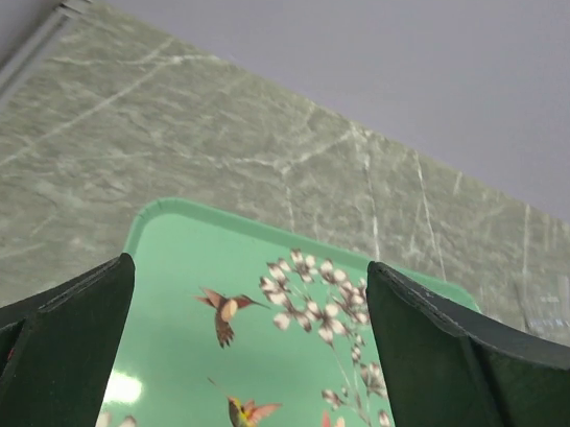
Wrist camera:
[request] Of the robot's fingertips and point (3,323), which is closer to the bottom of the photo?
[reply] point (3,323)
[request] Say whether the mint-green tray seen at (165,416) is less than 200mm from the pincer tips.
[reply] nope
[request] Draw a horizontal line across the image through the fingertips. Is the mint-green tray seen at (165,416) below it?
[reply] yep
